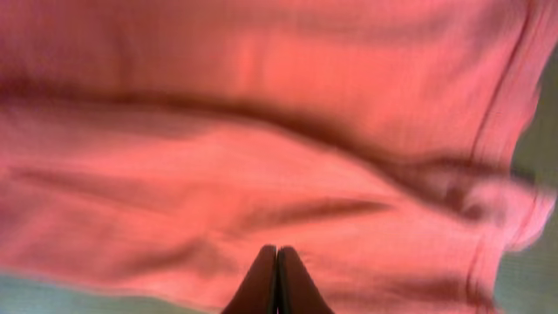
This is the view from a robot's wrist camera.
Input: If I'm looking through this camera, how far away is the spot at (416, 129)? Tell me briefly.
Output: Somewhere near 17.7 centimeters.
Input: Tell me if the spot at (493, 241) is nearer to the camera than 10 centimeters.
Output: no
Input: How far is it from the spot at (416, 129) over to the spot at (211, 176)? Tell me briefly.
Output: About 13.2 centimeters.
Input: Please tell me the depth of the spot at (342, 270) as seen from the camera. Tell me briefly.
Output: The spot at (342, 270) sits about 19.0 centimeters away.
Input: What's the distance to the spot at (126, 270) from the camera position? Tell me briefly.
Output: Estimated at 18.4 centimeters.
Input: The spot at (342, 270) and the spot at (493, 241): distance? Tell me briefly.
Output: Somewhere around 10.5 centimeters.
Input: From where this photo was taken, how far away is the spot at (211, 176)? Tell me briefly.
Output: 17.6 centimeters or so.
